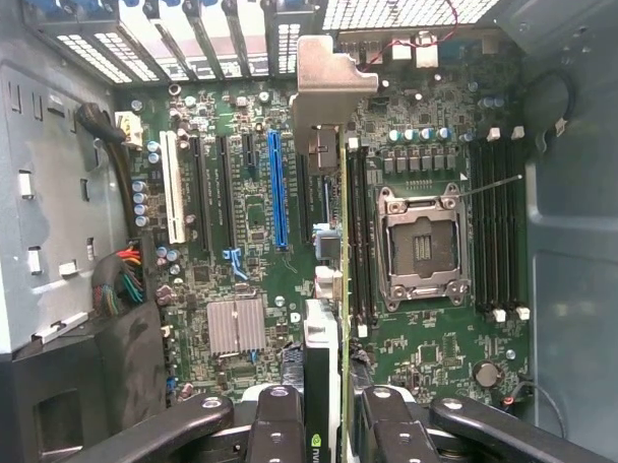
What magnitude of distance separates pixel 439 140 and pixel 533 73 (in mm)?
85

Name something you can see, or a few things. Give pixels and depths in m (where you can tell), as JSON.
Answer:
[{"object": "empty processor socket", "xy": [419, 245], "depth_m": 0.332}, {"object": "heatsink", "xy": [234, 325], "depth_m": 0.323}, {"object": "gpu", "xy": [325, 294]}]

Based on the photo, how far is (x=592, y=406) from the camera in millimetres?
277

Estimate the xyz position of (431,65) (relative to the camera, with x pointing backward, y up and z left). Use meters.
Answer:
(-0.298, 0.123, -0.091)

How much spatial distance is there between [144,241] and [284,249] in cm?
10.8

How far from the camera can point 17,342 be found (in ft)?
0.589

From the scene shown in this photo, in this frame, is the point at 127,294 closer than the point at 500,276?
Yes

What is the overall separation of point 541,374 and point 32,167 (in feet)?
1.293

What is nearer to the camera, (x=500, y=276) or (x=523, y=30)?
(x=523, y=30)

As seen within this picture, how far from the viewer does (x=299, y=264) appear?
328 millimetres

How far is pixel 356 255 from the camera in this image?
12.90 inches

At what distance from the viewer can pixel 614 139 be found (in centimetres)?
24.9

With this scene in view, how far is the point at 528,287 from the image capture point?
33.9 cm

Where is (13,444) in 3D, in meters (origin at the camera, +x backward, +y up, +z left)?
(-0.176, -0.097, 0.134)

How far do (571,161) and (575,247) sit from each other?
61mm

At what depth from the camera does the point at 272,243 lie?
32.6cm

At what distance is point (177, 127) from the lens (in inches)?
12.42

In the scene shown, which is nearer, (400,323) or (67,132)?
(67,132)
